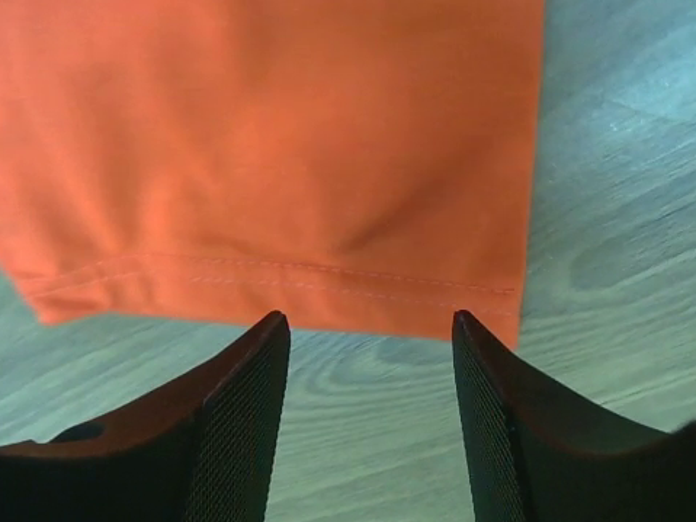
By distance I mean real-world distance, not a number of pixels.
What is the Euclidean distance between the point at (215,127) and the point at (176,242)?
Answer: 4.2 cm
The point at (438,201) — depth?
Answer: 15.3 cm
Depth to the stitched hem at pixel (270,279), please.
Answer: 17.9 cm
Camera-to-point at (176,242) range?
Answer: 18.0 cm
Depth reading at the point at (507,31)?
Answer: 12.7 cm
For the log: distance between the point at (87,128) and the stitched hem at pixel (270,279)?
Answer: 6.8 cm
